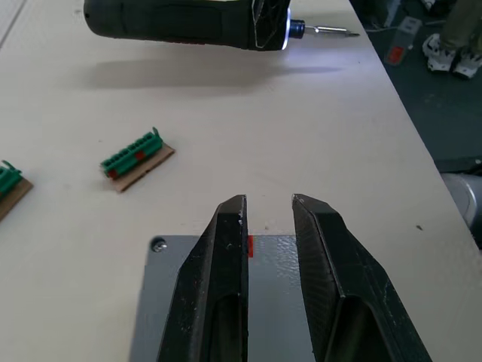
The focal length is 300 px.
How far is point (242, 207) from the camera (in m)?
0.084
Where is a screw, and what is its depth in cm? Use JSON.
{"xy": [158, 244], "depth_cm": 13.5}
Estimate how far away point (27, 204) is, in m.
0.212
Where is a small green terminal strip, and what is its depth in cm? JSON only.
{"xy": [147, 145], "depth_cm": 21.5}
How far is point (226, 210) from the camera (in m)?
0.081
